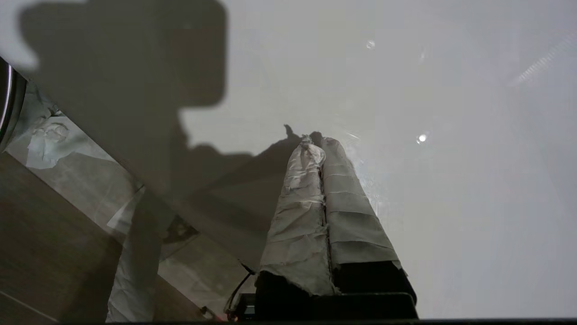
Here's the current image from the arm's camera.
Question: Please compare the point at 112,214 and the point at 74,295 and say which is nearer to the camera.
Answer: point at 74,295

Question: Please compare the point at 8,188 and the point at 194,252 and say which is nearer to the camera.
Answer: point at 8,188

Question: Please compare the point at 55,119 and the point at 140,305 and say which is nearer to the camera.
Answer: point at 140,305

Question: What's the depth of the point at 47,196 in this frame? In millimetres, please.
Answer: 600

